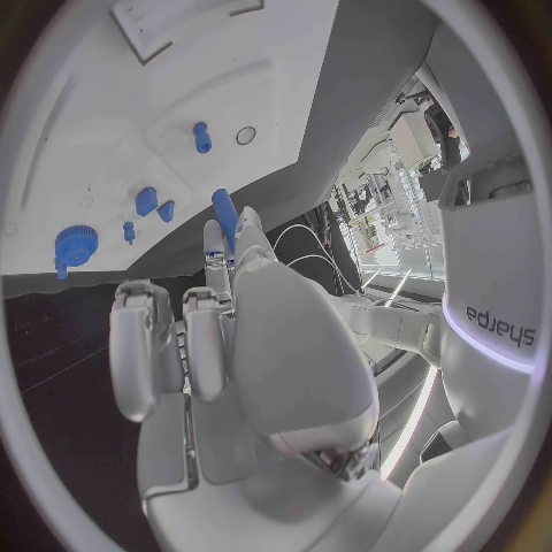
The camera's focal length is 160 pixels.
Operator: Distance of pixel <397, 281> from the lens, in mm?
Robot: ~3271mm
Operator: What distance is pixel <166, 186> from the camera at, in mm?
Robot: ~140mm
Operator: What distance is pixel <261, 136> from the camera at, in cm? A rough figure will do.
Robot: ~15cm
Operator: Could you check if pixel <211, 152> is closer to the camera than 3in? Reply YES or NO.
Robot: NO
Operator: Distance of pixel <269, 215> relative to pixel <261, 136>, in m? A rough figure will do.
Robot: ~0.32m
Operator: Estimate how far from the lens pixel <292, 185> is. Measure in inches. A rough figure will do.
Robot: ~13in
